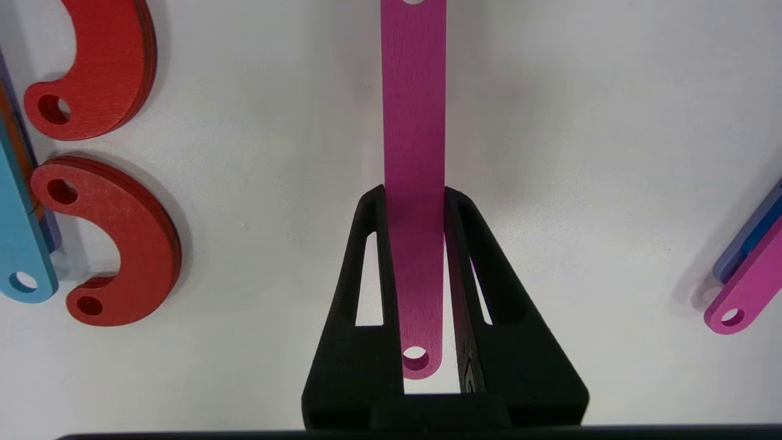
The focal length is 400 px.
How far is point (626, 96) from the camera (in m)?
0.14
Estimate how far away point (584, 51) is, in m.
0.13
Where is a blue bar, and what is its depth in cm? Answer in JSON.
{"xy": [21, 244], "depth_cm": 14.4}
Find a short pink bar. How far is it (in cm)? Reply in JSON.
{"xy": [413, 183], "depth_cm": 11.5}
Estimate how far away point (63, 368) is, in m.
0.18
